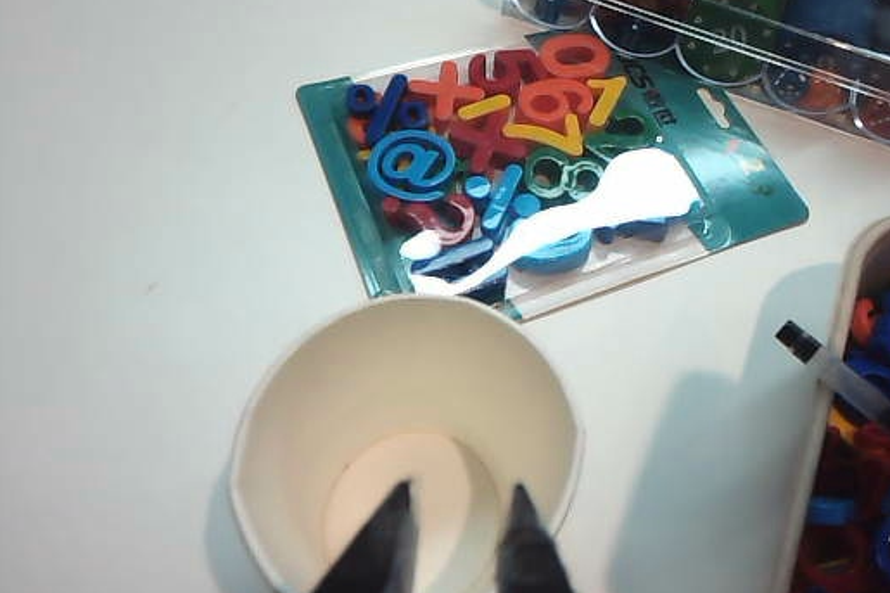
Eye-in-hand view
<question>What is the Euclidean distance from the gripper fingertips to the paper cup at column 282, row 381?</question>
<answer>The gap is 9.6 cm.</answer>
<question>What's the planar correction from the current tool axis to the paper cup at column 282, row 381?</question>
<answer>Go 4.9 cm to the left and 4.3 cm down.</answer>
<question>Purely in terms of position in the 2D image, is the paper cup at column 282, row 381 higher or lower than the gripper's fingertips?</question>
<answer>The paper cup at column 282, row 381 is higher in the 2D image.</answer>
